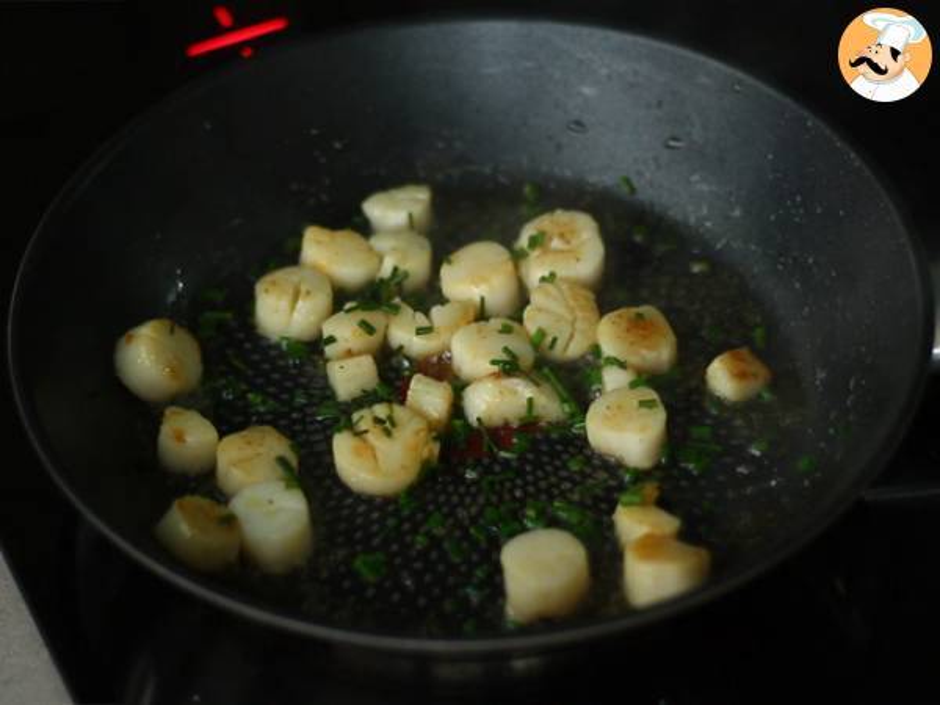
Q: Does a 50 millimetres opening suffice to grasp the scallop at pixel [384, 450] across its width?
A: Yes
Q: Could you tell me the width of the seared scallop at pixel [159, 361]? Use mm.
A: Approximately 26 millimetres
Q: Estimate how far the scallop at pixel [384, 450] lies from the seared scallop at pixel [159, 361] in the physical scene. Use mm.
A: Approximately 78 millimetres
